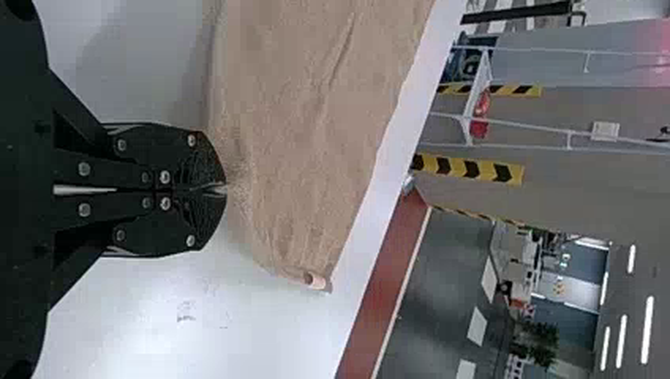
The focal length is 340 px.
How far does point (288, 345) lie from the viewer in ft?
1.392

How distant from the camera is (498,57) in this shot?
2375 mm

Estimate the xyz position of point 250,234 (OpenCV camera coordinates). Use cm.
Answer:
(-8.7, 4.5, 33.3)

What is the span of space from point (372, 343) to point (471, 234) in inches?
111.37

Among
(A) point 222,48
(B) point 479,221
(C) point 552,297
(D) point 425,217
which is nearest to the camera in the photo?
(A) point 222,48

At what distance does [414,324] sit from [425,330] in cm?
44.1

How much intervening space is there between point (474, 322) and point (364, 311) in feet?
15.455

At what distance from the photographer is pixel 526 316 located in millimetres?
11858

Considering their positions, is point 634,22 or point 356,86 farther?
point 634,22

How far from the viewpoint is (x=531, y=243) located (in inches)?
288.65

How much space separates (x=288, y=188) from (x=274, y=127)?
0.068m

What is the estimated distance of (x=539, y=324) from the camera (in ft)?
38.211

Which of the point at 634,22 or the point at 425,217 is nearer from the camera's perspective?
the point at 634,22

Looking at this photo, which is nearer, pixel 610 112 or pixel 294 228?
pixel 294 228

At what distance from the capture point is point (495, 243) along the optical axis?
638.9cm

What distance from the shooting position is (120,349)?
257mm

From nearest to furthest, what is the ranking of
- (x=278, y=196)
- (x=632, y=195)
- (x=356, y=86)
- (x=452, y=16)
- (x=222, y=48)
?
(x=222, y=48) → (x=278, y=196) → (x=356, y=86) → (x=452, y=16) → (x=632, y=195)

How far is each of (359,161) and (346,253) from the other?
13.6 centimetres

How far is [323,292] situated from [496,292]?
8637 millimetres

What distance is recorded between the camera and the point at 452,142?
7.627ft

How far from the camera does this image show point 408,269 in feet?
10.060

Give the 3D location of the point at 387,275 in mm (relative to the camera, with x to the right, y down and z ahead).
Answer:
(376, 689, 2698)

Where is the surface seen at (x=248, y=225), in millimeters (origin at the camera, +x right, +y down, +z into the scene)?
(-88, 36, 330)
